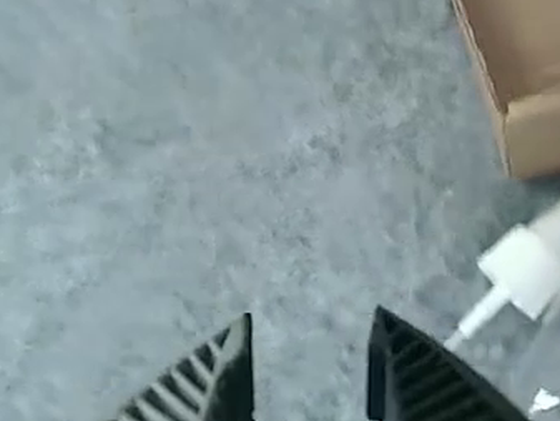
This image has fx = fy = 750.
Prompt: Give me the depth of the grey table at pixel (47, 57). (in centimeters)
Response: About 29.0 centimeters.

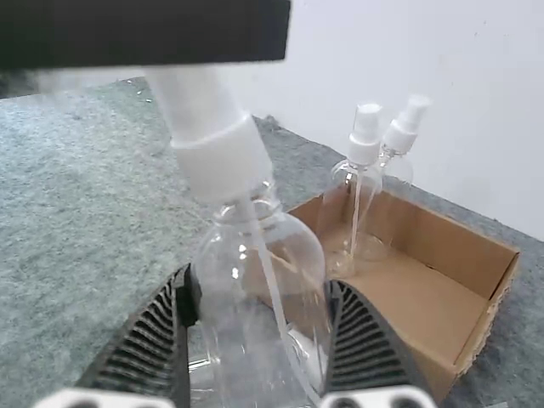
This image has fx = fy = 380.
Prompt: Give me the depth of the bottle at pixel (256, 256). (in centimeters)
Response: About 11.0 centimeters.

